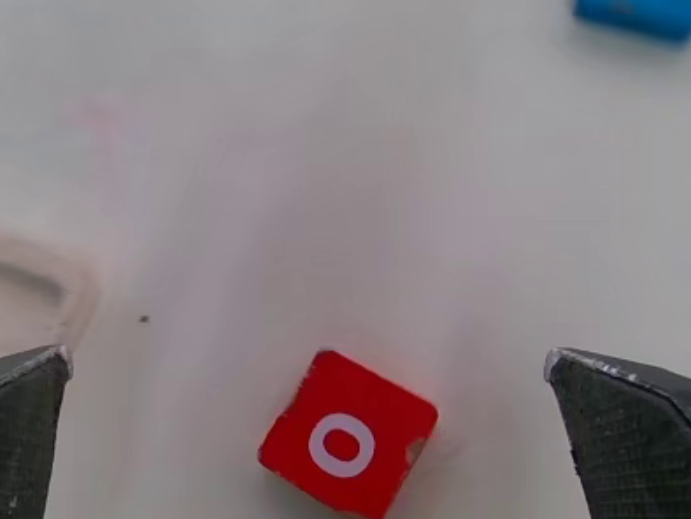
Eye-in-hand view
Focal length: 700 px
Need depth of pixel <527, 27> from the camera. 203 millimeters
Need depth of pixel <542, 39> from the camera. 201 millimeters
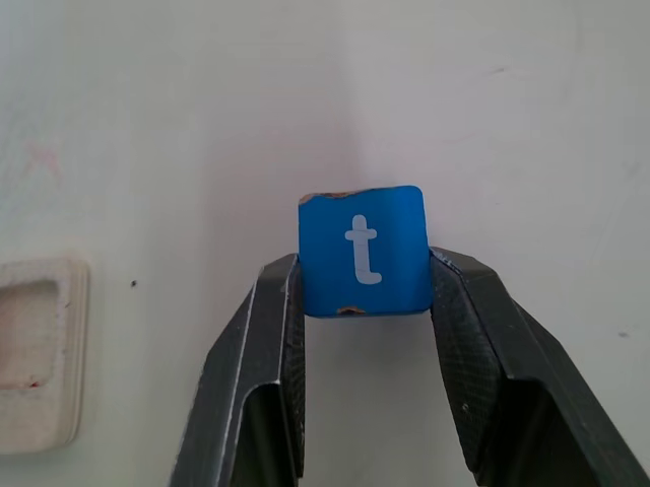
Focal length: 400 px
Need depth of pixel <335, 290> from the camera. 93 millimeters
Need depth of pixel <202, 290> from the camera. 123 millimeters
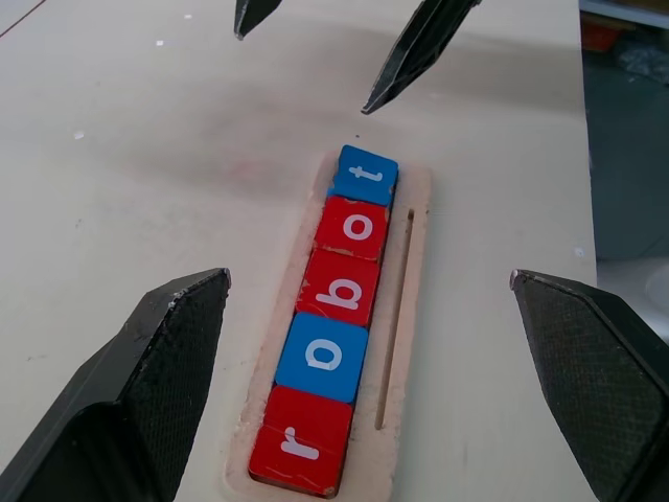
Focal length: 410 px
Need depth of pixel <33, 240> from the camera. 189 millimeters
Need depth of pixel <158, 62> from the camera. 256 millimeters
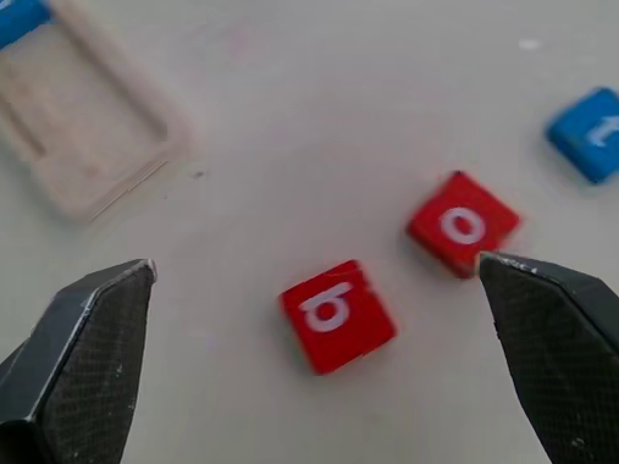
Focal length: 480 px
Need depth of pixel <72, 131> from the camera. 193 millimeters
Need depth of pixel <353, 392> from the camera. 157 millimeters
